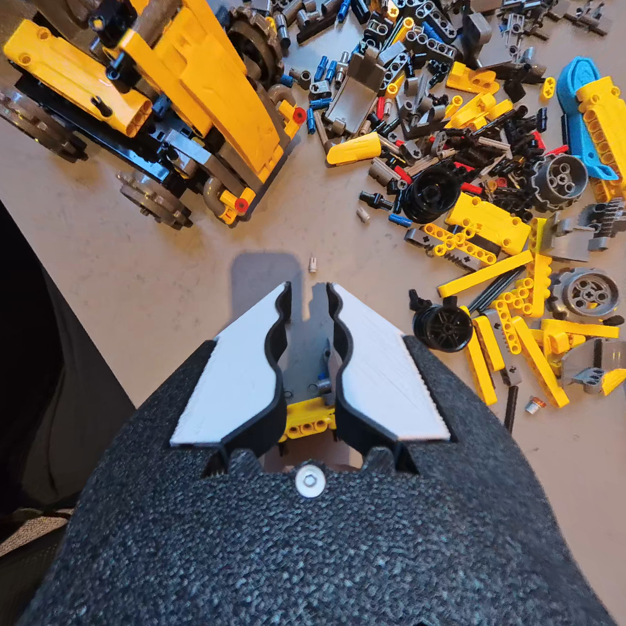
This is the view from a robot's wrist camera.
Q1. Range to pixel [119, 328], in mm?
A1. 176 millimeters.

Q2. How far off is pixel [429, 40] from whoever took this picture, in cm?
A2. The depth is 18.4 centimeters.

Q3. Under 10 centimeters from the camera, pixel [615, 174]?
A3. nope

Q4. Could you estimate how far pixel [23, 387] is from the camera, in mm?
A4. Pixel [23, 387] sits about 226 millimeters away.

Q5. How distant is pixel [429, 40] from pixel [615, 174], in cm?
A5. That's roughly 15.7 centimeters.

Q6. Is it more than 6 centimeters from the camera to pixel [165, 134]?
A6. yep

